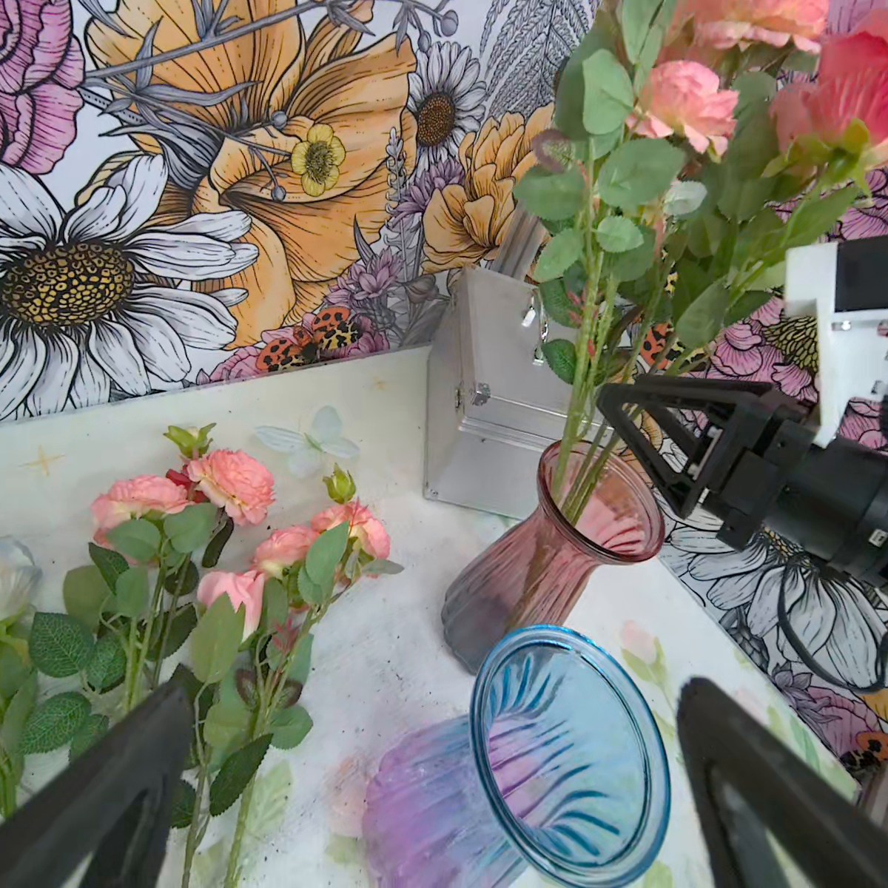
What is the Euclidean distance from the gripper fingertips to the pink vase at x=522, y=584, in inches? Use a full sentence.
The pink vase at x=522, y=584 is located 12.6 inches from the end effector's fingertips.
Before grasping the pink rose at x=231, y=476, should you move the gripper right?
no
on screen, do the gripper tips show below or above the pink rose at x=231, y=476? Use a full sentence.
In the 2D image, the gripper tips are below the pink rose at x=231, y=476.
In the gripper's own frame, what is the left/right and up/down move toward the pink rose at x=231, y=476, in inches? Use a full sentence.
The alignment correction needed for the pink rose at x=231, y=476 in the tool frame is 7.1 inches left and 5.4 inches down.
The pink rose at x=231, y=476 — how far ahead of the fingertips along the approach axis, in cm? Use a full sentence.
Ignoring sideways offset, the pink rose at x=231, y=476 is ahead of the fingertips along the approach axis by 30.2 centimetres.
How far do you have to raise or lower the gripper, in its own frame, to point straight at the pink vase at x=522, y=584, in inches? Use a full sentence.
In gripper coordinates, the vertical correction needed to align with the pink vase at x=522, y=584 is 7.7 inches down.
